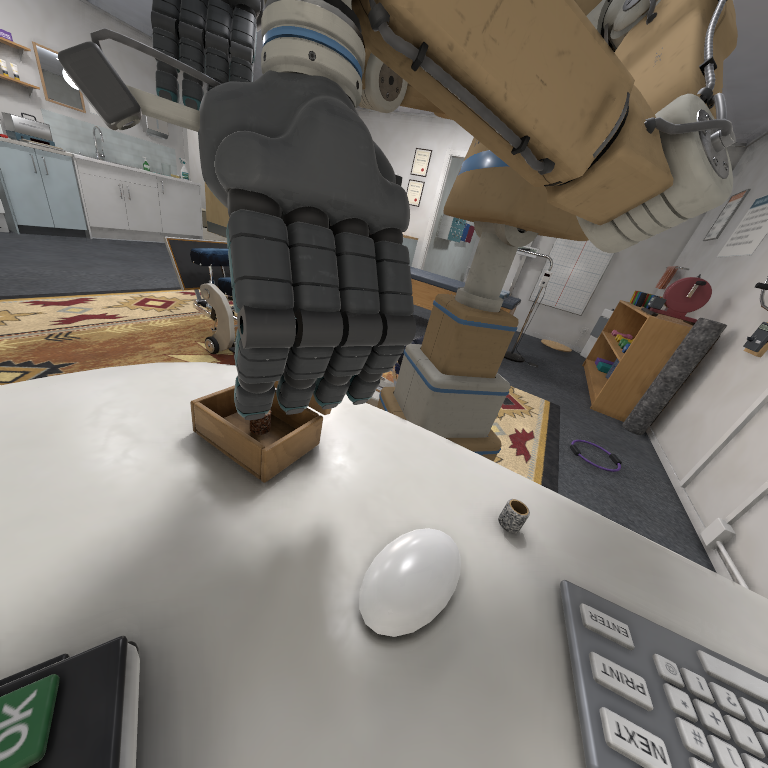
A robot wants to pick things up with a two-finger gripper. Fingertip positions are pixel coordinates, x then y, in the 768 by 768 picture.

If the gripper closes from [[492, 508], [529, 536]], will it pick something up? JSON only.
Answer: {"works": true}

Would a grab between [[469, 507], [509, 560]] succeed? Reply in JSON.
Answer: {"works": false, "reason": "misses"}

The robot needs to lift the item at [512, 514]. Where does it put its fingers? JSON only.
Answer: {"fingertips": [[490, 506], [531, 536]]}

